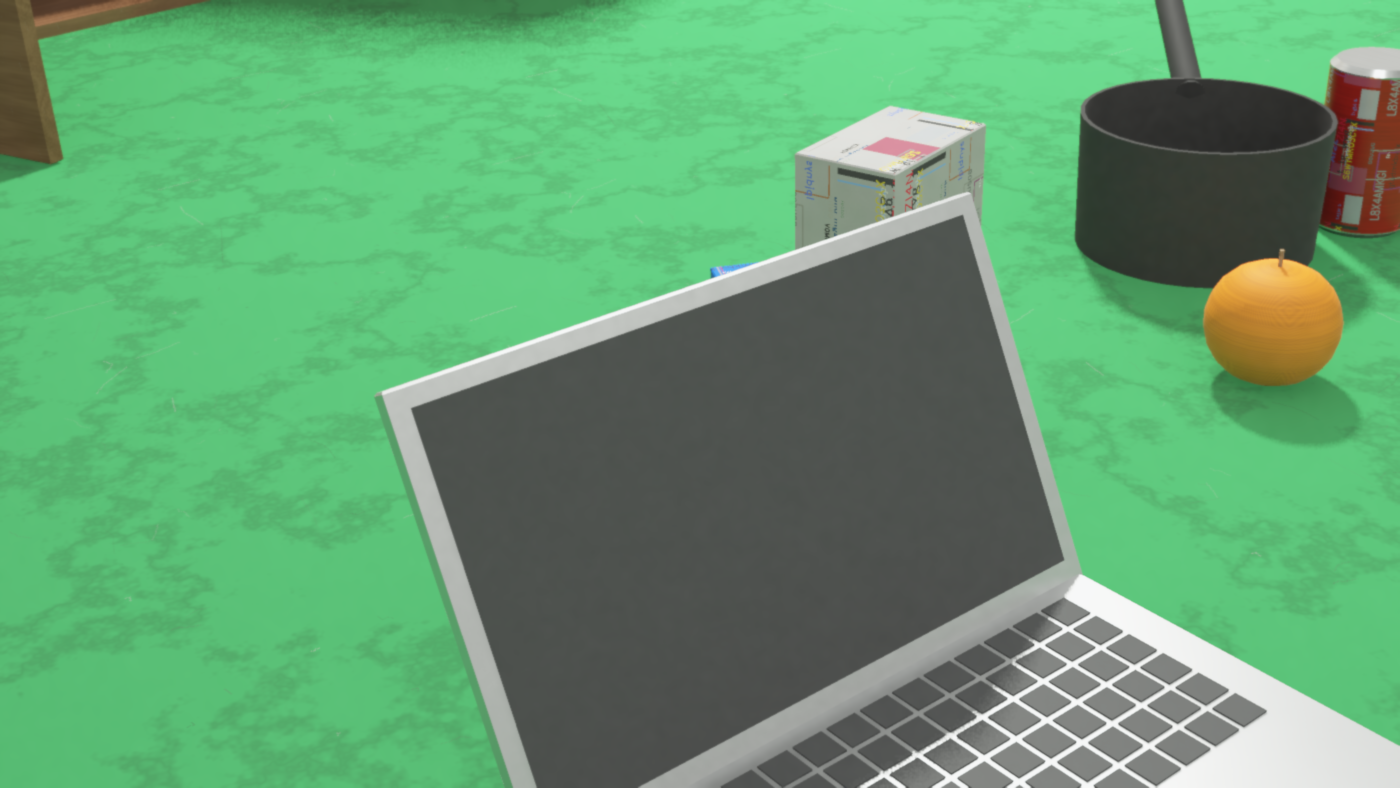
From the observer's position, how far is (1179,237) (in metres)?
1.11

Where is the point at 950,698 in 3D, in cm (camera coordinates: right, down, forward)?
(10.7, 13.1, 72.1)

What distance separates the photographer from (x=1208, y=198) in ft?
3.59

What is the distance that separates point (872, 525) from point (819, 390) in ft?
0.21

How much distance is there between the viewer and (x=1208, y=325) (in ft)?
3.24

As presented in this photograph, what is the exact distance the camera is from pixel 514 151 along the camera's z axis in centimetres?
142.0

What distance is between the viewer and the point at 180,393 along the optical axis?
103.3 cm

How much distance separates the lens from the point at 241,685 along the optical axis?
0.77 metres

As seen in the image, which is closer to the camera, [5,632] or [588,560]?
[588,560]

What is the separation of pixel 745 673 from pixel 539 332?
1.465 ft

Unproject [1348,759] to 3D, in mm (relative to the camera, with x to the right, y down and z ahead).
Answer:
(262, 148, 679)

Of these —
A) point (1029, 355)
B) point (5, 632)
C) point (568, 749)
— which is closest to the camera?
point (568, 749)

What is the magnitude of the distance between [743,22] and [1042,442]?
41.77 inches

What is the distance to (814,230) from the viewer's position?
895mm

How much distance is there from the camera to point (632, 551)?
26.44 inches

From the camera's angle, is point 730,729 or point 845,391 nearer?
point 730,729

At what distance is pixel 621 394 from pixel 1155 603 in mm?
297

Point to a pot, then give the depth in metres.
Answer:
(1193, 192), 1.096 metres
